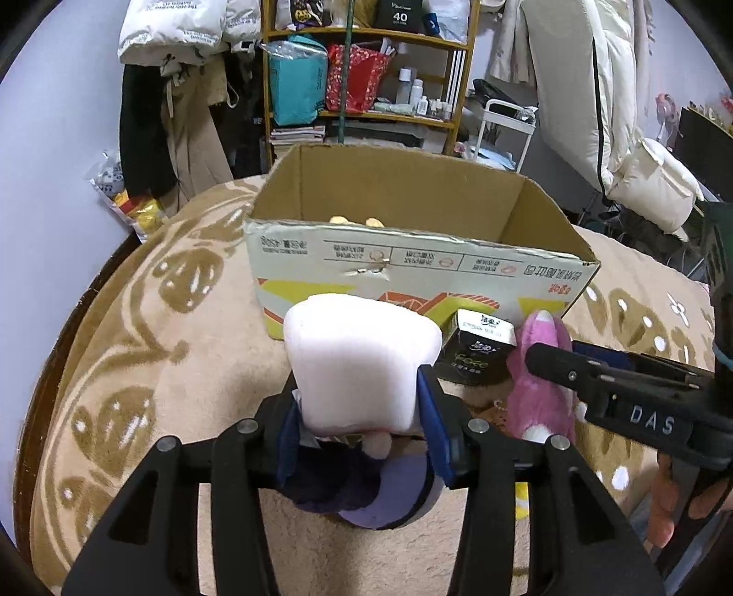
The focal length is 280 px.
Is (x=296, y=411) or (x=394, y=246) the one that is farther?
(x=394, y=246)

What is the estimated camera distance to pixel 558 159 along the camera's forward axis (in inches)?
42.04

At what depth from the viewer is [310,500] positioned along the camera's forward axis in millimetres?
97

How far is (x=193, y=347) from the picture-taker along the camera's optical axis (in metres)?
0.212

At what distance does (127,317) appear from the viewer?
0.758 feet

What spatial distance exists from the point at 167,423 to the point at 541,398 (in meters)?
0.254

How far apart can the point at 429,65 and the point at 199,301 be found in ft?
4.012

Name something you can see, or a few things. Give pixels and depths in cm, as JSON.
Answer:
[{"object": "cluttered shelf", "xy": [366, 92], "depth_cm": 76.2}, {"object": "pink bear", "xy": [541, 390], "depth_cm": 12.7}, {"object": "open cardboard box", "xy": [412, 271], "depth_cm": 15.7}, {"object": "small black tissue pack", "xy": [476, 348], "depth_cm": 17.6}]

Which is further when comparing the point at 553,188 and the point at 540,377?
the point at 553,188

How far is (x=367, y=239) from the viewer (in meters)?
0.140

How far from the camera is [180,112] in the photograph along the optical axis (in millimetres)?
607

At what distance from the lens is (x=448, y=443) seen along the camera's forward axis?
0.071m

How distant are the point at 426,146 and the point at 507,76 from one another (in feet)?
1.641

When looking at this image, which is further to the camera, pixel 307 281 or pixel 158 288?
pixel 158 288

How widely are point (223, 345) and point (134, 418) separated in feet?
0.365

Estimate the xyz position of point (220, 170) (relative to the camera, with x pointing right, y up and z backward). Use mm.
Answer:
(-509, 461, -841)

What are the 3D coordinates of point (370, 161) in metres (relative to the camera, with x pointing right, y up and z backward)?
(0.008, 0.128, -0.241)

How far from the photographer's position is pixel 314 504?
0.098 m
